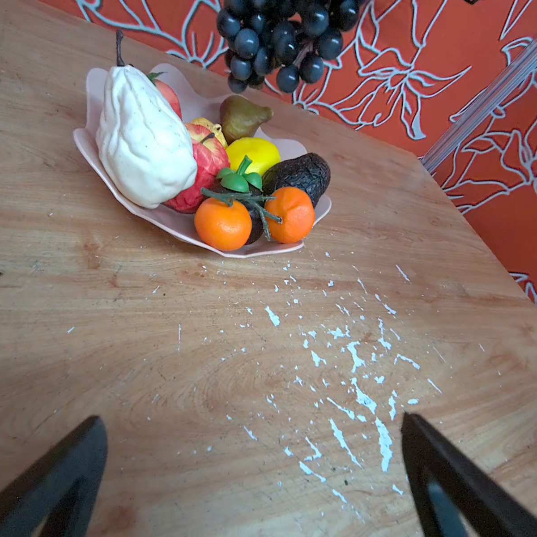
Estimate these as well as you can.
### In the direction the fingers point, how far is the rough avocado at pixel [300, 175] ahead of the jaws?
21.8cm

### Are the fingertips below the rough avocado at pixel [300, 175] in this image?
yes

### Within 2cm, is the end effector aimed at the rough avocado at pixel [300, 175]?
no

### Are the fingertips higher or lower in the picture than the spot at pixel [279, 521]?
higher

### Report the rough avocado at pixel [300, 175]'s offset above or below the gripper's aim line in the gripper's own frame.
up: 2.8cm

